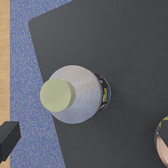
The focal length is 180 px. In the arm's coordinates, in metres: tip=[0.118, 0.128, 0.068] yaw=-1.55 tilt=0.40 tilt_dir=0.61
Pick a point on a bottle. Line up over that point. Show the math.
Bottle: at (78, 93)
Where the gripper would land: (112, 108)
Gap right in the picture ≈ -0.018 m
Gap up in the picture ≈ 0.026 m
Picture right, in the arm's axes = (cos(yaw), sin(yaw)) = (cos(-1.55), sin(-1.55)) = (0.021, -1.000)
Picture up, in the arm's axes = (-sin(yaw), cos(yaw)) = (1.000, 0.021)
Move = gap right · picture right + gap up · picture up = -0.018 · (0.021, -1.000) + 0.026 · (1.000, 0.021) = (0.026, 0.019) m
Goal = tip + move = (0.118, 0.128) + (0.026, 0.019) = (0.144, 0.147) m
Distance to move = √(0.026² + 0.019²) = 0.032 m
Already lined up (within 0.02 m)? 0.032 ≥ 0.02, so no
